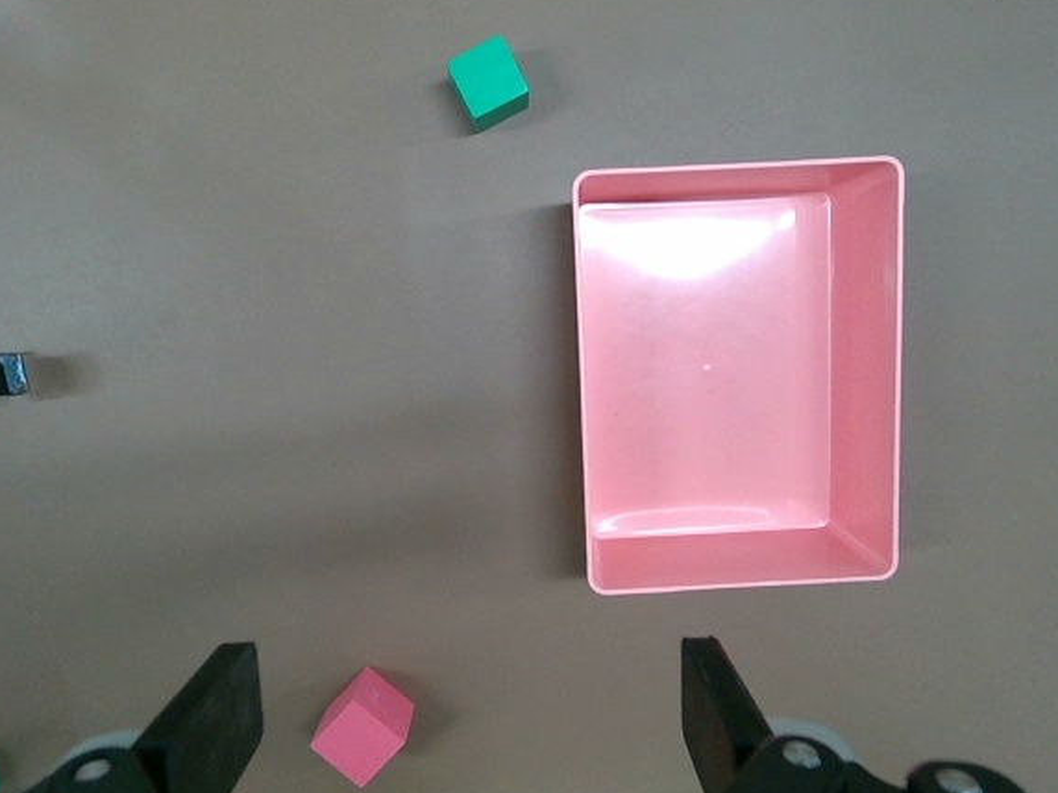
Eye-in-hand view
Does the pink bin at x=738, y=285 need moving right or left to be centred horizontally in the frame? left
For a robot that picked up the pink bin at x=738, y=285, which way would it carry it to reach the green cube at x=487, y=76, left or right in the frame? left
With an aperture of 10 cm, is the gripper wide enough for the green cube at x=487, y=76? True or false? true
